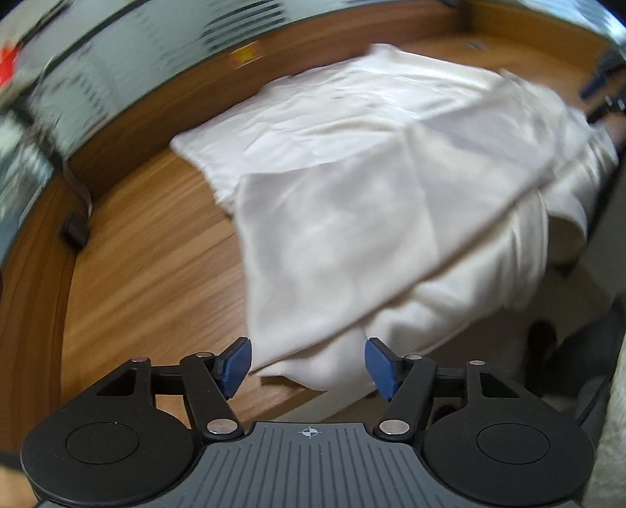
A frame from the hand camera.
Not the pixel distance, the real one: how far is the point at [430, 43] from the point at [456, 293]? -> The 3D distance between the point at [430, 43] and the point at [456, 293] comes to 74.2 cm.
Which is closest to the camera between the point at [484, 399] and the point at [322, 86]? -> Depth-wise, of the point at [484, 399] and the point at [322, 86], the nearer is the point at [484, 399].
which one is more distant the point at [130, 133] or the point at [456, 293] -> Between the point at [130, 133] and the point at [456, 293], the object deeper in the scene is the point at [130, 133].
